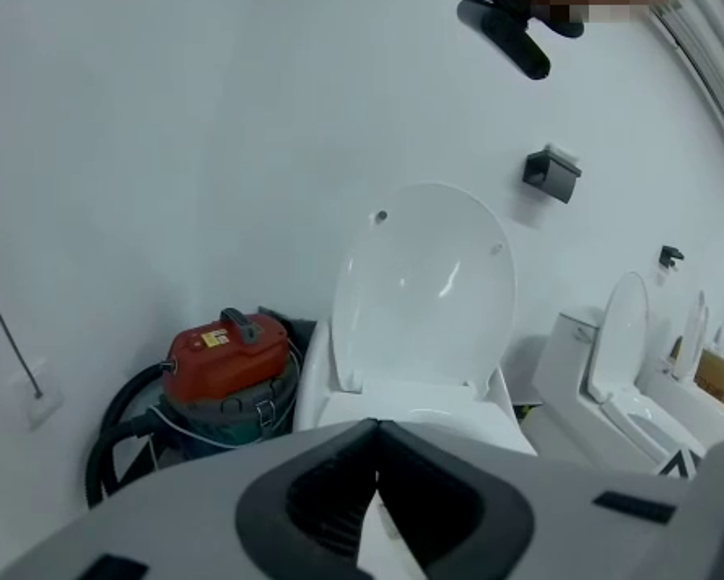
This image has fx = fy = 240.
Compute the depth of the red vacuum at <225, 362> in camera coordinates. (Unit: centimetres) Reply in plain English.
The scene depth at the red vacuum at <225, 362> is 45.6 centimeters.
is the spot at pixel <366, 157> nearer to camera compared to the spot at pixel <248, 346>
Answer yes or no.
No.
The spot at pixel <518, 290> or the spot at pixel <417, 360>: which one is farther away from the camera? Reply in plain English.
In terms of distance to the camera, between the spot at pixel <518, 290> and the spot at pixel <417, 360> the larger belongs to the spot at pixel <518, 290>.
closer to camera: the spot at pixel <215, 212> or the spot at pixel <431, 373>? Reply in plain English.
Of the spot at pixel <215, 212> and the spot at pixel <431, 373>, the one in front from the camera's view is the spot at pixel <431, 373>.
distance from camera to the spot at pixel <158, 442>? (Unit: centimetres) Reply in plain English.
As far as I can tell, the spot at pixel <158, 442> is 51.9 centimeters from the camera.
